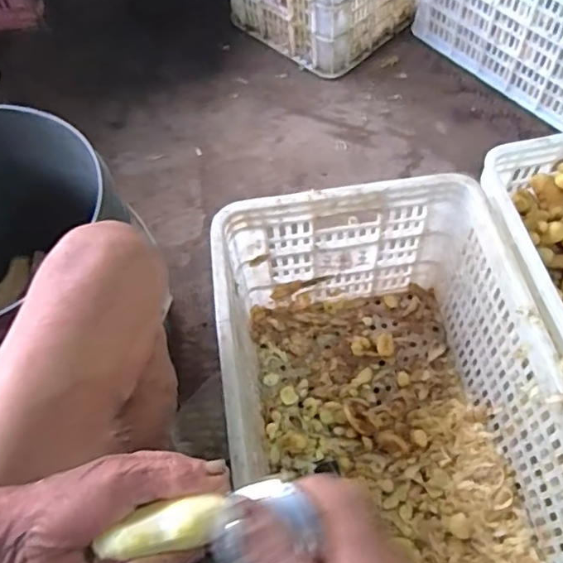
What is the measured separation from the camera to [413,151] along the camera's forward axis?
113.1 cm

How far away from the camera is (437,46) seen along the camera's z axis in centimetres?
128.8

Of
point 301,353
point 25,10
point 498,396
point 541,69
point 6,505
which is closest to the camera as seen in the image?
point 6,505

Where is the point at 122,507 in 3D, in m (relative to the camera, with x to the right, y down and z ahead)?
(-0.090, 0.131, 0.332)

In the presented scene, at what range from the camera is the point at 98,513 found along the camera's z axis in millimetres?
328

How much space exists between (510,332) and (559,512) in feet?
0.698

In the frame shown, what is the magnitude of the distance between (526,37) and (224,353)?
952 mm

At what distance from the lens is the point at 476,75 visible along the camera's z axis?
125.5 cm

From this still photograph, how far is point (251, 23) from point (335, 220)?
0.802m

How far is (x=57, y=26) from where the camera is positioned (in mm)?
1441

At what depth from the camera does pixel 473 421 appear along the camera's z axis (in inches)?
31.03

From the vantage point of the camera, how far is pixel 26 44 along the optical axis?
56.09 inches

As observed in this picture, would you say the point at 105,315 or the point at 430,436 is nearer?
the point at 105,315

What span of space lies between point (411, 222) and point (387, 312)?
0.198 metres

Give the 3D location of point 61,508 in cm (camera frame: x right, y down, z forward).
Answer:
(-12.2, 12.8, 32.7)

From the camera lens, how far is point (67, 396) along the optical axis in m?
0.448

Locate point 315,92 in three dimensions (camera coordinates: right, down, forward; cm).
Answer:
(8.3, -43.1, 125.5)

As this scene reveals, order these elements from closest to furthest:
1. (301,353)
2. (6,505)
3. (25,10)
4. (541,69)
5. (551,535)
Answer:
(6,505), (551,535), (301,353), (541,69), (25,10)

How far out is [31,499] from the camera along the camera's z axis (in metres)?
0.333

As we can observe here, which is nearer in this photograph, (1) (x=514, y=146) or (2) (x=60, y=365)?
(2) (x=60, y=365)

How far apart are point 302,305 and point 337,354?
103 mm

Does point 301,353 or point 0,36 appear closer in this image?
point 301,353

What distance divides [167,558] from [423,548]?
496 millimetres
